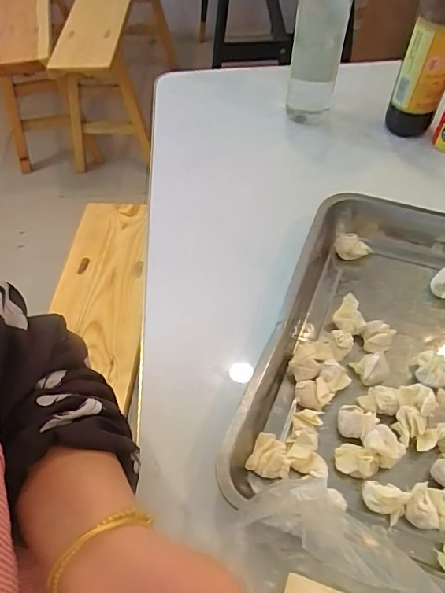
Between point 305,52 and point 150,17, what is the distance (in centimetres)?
136.1

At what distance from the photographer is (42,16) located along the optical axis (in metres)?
1.388

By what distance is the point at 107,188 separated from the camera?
1647 mm

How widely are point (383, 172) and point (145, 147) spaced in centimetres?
109.9

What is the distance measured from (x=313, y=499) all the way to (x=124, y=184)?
1.468m

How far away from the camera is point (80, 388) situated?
1.061 feet

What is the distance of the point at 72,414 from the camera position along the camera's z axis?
279 mm

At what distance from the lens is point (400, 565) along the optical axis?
272mm

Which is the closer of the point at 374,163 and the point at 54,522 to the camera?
the point at 54,522

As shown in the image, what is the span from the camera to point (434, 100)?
0.593m

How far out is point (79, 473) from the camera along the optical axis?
25.1 cm

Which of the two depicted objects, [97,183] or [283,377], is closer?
[283,377]

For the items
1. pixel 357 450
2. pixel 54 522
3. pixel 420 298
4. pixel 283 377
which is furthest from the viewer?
pixel 420 298

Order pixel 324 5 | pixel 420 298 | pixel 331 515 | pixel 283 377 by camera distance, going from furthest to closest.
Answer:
pixel 324 5, pixel 420 298, pixel 283 377, pixel 331 515

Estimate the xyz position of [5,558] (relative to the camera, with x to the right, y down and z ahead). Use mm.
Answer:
(-112, 135, 202)

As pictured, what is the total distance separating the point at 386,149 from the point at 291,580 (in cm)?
55.3

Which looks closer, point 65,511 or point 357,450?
point 65,511

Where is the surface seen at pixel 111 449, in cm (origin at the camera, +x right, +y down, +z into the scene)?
(-7.4, 10.4, 27.7)

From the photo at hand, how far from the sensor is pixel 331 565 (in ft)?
0.942

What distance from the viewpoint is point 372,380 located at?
40.5cm

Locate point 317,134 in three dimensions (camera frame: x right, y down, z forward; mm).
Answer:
(130, -213, 656)

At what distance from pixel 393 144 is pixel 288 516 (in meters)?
0.523

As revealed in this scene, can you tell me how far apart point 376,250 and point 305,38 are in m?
0.290
